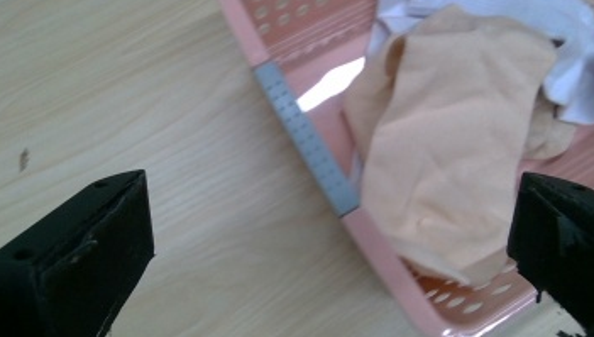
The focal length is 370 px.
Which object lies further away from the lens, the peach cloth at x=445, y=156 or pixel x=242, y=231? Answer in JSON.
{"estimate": "pixel x=242, y=231"}
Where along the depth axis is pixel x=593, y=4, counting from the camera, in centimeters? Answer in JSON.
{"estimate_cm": 26}
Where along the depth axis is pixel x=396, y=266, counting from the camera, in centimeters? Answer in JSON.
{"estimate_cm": 15}
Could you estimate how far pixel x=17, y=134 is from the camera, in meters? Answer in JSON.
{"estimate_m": 0.25}
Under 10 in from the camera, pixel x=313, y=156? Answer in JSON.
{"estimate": true}
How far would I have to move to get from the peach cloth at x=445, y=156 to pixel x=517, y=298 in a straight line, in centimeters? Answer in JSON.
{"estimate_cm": 8}
